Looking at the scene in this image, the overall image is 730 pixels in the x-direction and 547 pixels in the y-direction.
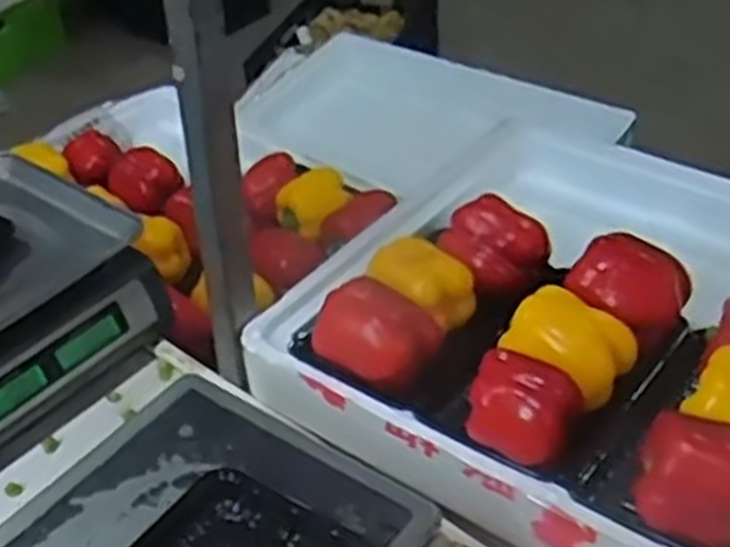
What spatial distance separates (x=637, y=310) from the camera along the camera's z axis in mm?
765

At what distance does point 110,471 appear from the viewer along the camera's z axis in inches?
25.67

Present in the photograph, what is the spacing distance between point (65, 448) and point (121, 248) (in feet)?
0.581

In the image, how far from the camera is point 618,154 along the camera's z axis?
38.77 inches

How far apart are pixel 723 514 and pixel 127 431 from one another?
40.5cm

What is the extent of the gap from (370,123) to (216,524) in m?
1.307

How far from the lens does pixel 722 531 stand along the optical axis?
0.615 m

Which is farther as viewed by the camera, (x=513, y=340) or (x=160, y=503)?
(x=513, y=340)

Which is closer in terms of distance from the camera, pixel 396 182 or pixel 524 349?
pixel 524 349

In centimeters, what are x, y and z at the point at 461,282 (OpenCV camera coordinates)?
(7.9, 0.9, 81.9)

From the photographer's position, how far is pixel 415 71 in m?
1.734

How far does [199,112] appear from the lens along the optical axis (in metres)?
0.695

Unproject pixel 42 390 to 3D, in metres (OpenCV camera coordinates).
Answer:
(-0.274, 0.099, 0.807)

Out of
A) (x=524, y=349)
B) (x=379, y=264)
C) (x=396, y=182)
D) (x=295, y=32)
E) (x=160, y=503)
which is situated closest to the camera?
(x=160, y=503)

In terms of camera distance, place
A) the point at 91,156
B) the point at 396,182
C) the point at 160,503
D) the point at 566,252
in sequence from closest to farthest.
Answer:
the point at 160,503 < the point at 566,252 < the point at 91,156 < the point at 396,182

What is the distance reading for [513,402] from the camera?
0.681 m

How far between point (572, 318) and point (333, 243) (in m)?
0.441

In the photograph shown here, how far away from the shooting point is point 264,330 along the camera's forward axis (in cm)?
80.3

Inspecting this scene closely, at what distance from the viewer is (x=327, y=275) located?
33.94 inches

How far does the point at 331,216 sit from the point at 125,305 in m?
0.355

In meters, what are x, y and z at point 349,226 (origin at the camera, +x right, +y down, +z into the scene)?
(-0.020, -0.053, 1.127)

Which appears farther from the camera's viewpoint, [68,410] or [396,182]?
[396,182]

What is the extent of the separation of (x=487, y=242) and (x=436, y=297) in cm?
7.3
